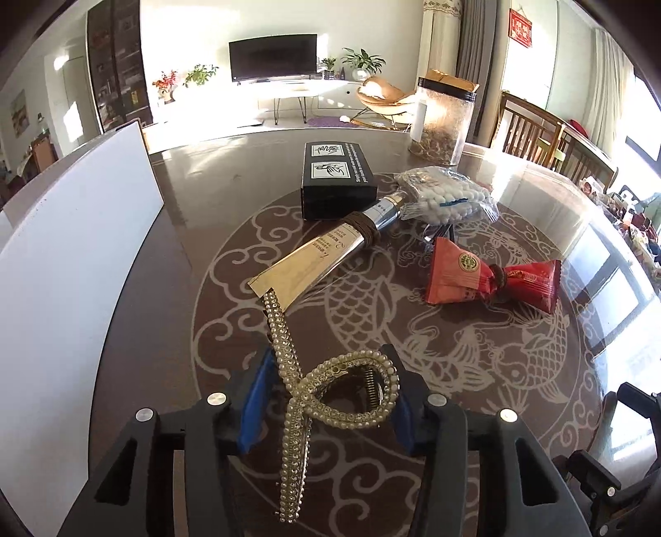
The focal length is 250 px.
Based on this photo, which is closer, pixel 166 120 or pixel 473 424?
pixel 473 424

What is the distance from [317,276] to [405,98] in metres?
1.695

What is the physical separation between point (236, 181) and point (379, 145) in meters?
0.213

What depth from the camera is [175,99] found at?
181.9 centimetres

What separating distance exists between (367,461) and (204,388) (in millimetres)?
88

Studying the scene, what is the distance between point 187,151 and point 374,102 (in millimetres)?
1590

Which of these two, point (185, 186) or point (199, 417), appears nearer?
point (199, 417)

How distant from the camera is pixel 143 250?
0.586ft

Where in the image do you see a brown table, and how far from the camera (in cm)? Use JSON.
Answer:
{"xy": [455, 351], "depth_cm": 13.0}

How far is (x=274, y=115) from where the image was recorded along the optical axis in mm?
2110

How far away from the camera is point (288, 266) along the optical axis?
0.157m

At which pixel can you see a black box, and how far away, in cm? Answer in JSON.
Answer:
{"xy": [337, 186], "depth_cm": 17.4}

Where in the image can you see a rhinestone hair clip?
[314, 397]

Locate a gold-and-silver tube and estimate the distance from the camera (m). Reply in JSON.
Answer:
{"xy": [331, 252], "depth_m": 0.157}

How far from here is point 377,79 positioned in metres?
1.489

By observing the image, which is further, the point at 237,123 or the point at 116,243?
the point at 237,123

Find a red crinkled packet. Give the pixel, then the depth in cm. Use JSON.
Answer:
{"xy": [492, 281], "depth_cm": 13.6}

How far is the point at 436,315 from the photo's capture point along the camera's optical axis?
0.145 metres

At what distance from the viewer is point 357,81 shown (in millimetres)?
1943

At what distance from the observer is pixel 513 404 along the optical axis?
10.6 cm

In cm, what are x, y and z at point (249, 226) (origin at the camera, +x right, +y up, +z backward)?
(-6.0, 4.9, -19.5)

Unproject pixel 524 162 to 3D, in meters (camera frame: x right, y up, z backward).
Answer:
(0.462, 0.286, -0.395)
